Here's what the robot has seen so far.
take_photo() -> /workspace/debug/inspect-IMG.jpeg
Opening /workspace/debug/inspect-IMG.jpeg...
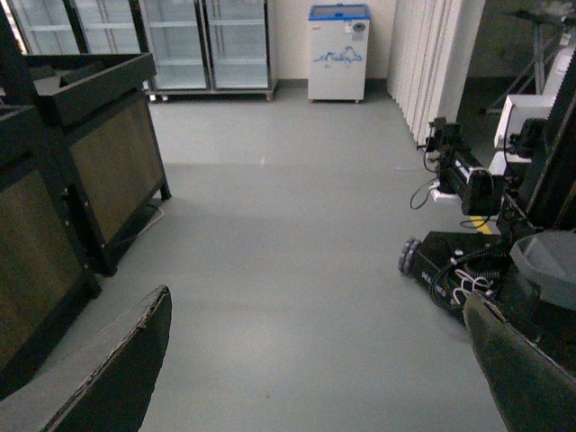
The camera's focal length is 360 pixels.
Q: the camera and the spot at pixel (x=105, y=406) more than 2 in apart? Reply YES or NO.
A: YES
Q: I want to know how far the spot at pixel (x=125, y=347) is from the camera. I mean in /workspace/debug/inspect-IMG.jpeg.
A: Around 3.0 in
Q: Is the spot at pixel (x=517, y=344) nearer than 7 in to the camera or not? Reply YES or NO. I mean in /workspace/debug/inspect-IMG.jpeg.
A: YES
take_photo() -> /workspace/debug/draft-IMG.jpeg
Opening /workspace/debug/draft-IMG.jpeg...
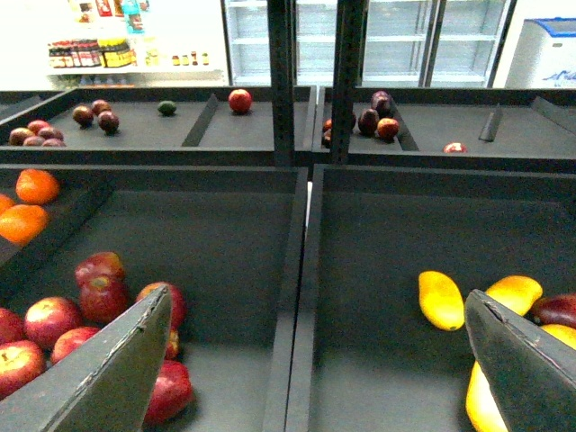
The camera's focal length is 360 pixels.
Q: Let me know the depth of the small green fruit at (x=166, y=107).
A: Around 59.1 in
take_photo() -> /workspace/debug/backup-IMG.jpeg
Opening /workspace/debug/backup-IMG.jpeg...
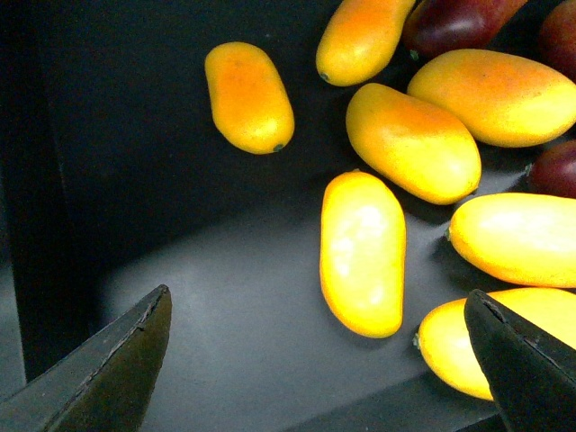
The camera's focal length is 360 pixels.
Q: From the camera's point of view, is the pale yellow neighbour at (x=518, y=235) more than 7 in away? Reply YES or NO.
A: YES
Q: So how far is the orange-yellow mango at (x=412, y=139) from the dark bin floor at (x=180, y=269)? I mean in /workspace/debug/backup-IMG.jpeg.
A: Around 8.3 in
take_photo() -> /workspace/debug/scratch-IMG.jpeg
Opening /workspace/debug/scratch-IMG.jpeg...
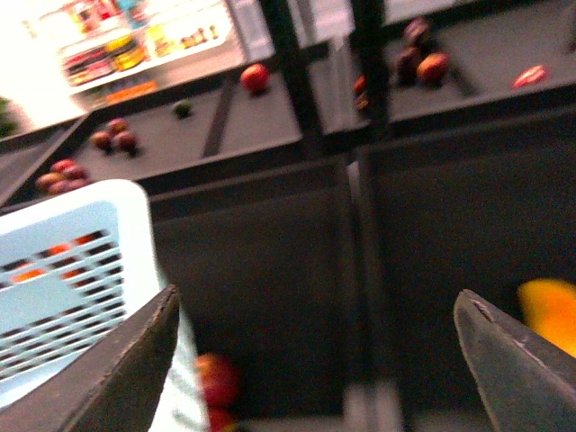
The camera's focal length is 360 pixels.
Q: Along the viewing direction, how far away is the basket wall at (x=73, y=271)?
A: Around 12.4 in
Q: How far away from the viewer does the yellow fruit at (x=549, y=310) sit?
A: Around 17.6 in
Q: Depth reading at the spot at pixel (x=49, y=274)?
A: Around 11.8 in
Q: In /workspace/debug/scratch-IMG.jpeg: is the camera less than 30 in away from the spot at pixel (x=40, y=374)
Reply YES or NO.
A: YES
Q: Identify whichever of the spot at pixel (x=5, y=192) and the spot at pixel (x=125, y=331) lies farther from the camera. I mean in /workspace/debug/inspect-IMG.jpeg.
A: The spot at pixel (x=5, y=192)
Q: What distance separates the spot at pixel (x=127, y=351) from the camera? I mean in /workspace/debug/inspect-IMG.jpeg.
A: Around 3.0 in
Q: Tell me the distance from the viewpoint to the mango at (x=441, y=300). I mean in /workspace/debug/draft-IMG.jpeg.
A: Around 22.8 in
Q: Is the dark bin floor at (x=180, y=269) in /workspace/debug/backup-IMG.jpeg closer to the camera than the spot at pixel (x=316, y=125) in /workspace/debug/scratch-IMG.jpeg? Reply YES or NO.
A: YES
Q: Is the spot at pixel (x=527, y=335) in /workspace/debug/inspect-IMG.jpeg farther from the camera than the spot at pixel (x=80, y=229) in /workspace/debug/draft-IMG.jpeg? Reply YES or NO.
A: NO
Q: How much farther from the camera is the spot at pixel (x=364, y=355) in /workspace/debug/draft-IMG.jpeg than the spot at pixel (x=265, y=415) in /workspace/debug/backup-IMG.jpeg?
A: 11.0 in
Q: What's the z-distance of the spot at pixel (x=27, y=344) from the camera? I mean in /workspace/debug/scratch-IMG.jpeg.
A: Around 13.6 in
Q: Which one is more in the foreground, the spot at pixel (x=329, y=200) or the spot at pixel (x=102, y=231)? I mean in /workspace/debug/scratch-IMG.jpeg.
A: The spot at pixel (x=102, y=231)
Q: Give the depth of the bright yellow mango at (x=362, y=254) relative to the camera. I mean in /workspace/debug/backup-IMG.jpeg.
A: Around 9.3 in
